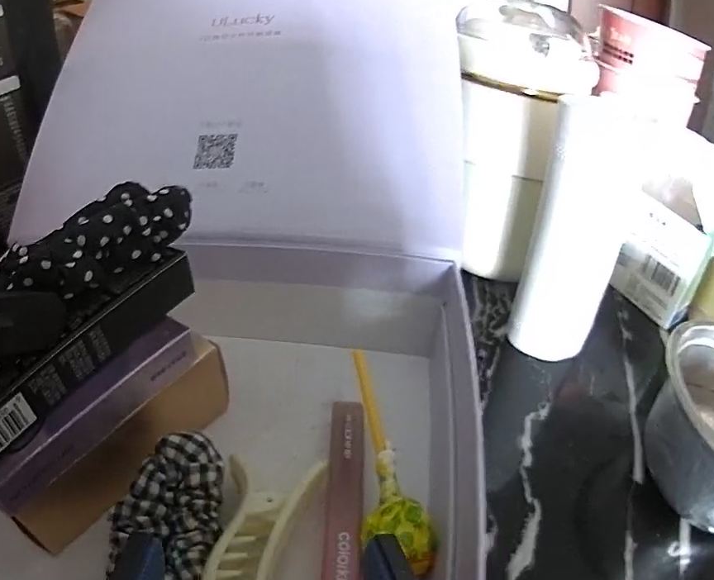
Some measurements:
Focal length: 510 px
[request] what's the real distance the surface at (x=289, y=286) to the surface at (x=534, y=433)
Answer in a sentence.
[reply] The segment joining the surface at (x=289, y=286) and the surface at (x=534, y=433) has a length of 13 centimeters.
[request] Find the depth of the surface at (x=577, y=40). Answer in a sentence.
[reply] As far as I can tell, the surface at (x=577, y=40) is 22 centimeters from the camera.
[request] Estimate the distance from the camera to the surface at (x=466, y=391). Answer in a sentence.
[reply] The camera sees the surface at (x=466, y=391) at a depth of 16 centimeters.
[request] ok so the surface at (x=102, y=579) and the surface at (x=673, y=551), which one is further away from the camera in this shot
Answer in a sentence.
[reply] Of the pair the surface at (x=102, y=579) and the surface at (x=673, y=551), the one farther out is the surface at (x=673, y=551).
[request] How much distance separates the camera from the surface at (x=289, y=286)? Answer in a sentence.
[reply] The camera sees the surface at (x=289, y=286) at a depth of 22 centimeters.
[request] How far apart, point to point, are the surface at (x=359, y=151) and the surface at (x=466, y=391)? Answer in a sentence.
[reply] The Euclidean distance from the surface at (x=359, y=151) to the surface at (x=466, y=391) measures 12 centimeters.
